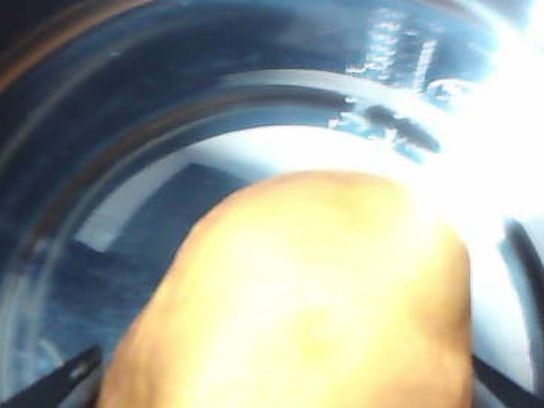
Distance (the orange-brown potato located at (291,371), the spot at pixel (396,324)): 1.6cm
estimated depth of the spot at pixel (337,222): 9.7cm
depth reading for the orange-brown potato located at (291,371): 8.5cm
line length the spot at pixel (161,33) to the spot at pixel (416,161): 6.4cm
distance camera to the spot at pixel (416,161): 15.6cm
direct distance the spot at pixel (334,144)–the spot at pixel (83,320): 7.2cm
